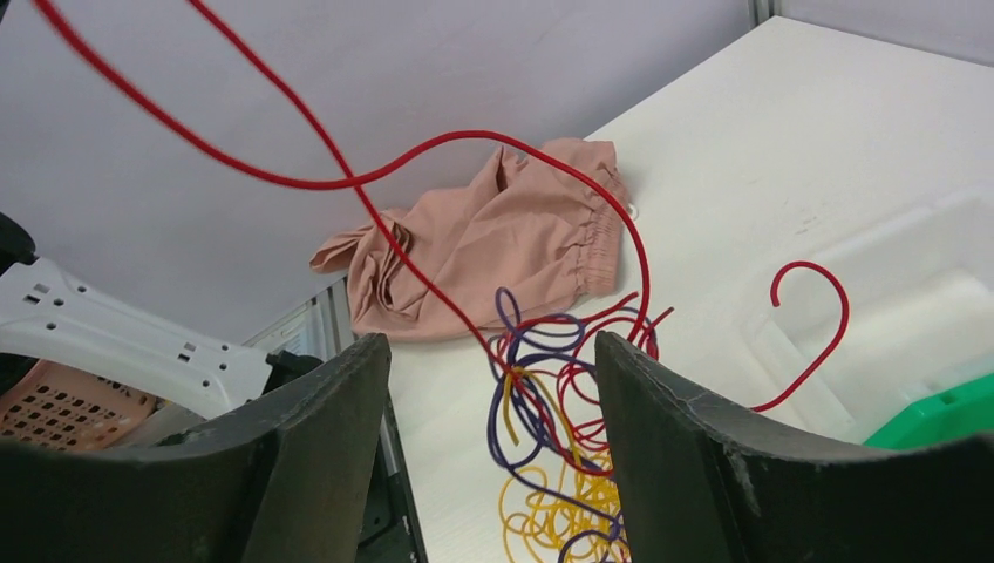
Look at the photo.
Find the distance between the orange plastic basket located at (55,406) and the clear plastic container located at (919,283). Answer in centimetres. approx. 99.3 cm
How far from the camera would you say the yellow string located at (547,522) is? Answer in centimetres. approx. 41.1 cm
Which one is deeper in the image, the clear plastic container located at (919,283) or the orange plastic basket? the orange plastic basket
